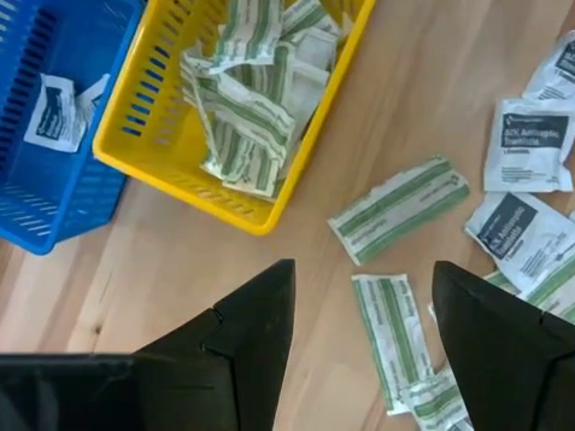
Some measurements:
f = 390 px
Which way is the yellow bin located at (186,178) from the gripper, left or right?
From what I can see, left.
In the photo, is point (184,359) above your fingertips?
No.
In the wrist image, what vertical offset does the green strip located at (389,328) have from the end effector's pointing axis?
Offset is 0.092 m down.
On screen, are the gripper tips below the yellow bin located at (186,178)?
Yes.
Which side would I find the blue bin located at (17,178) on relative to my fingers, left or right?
Going by the photo, left.
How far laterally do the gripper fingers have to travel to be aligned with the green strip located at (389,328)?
Close to 0.025 m to the right.
